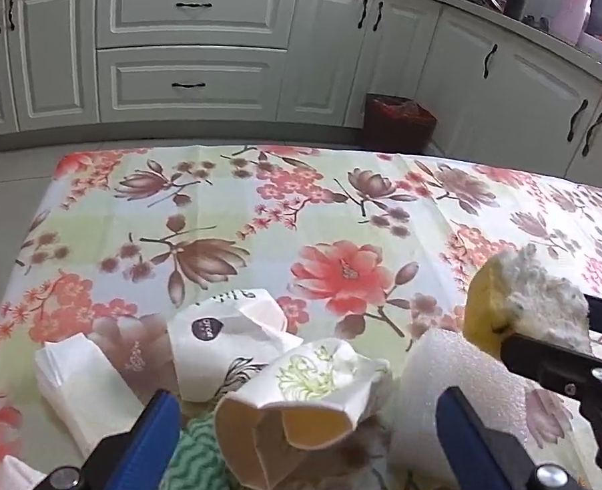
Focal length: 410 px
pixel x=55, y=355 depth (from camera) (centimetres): 19
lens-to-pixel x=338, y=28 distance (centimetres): 146
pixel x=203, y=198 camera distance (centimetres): 35
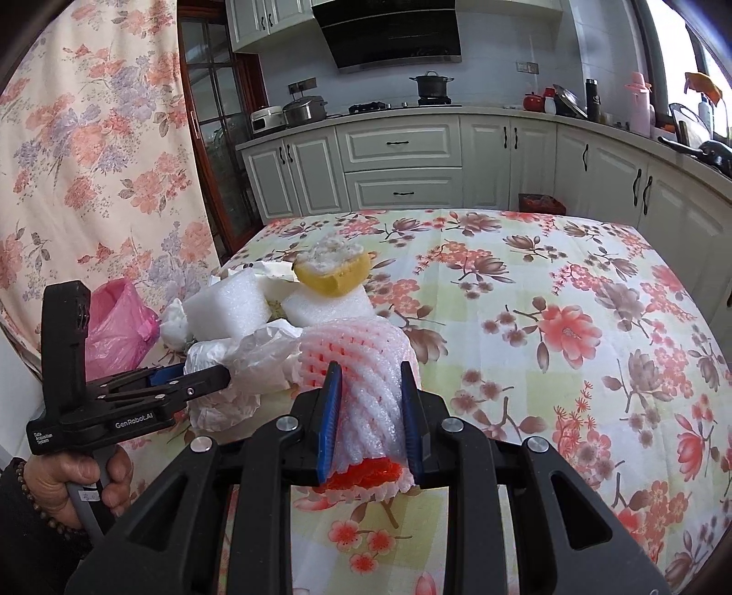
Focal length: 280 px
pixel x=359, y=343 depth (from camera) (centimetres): 12
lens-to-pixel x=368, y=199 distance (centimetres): 177
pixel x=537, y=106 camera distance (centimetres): 114
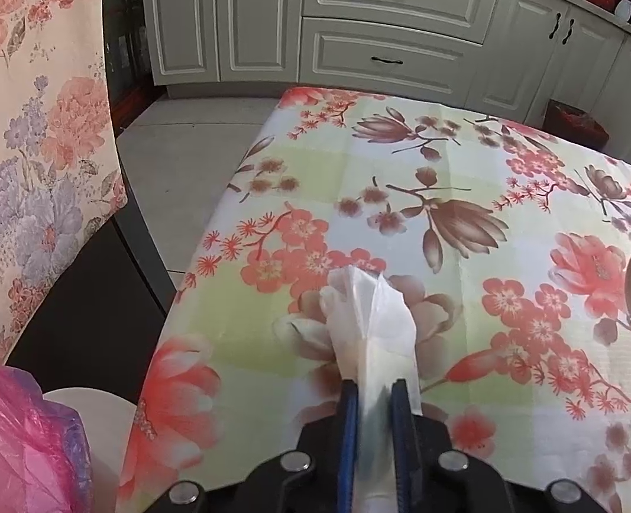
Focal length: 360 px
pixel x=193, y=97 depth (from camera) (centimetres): 167
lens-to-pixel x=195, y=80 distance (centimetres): 158
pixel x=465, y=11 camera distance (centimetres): 112
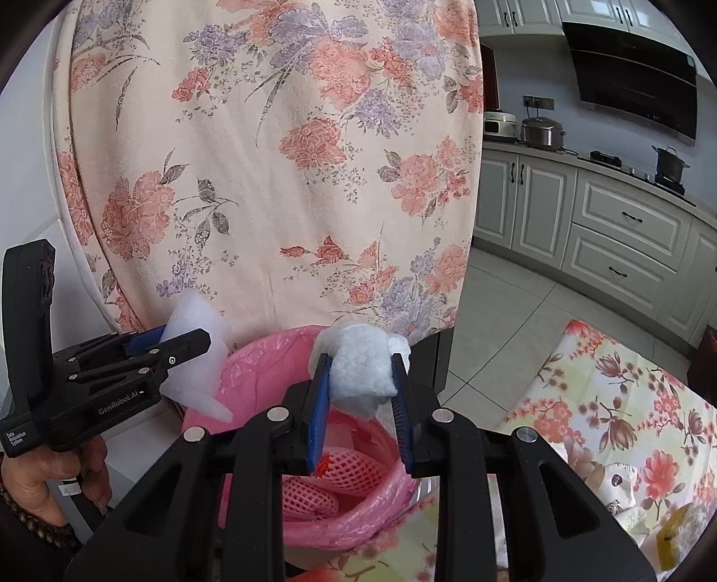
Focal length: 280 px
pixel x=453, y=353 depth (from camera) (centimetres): 115
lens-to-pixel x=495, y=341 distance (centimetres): 116
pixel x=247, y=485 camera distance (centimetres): 5
